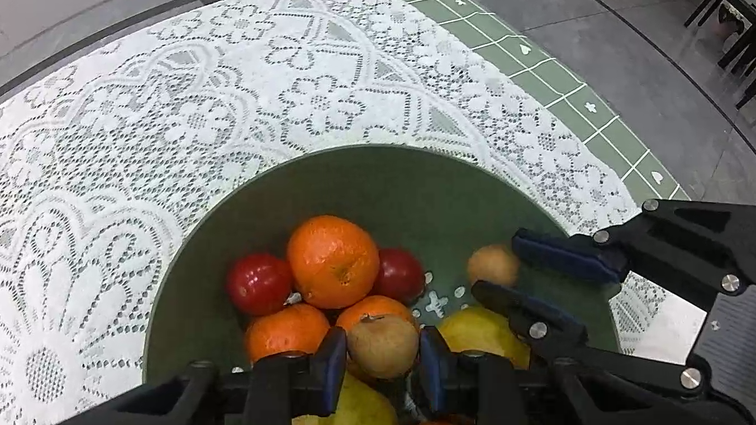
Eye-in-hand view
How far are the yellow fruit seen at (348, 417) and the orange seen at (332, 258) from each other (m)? Around 0.069 metres.
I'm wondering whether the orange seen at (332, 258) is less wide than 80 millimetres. Yes.
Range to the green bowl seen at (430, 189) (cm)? Around 20.7 centimetres.
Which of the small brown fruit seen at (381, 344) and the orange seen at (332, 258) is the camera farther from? The orange.
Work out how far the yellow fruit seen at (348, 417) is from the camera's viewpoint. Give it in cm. Around 15.0 centimetres.
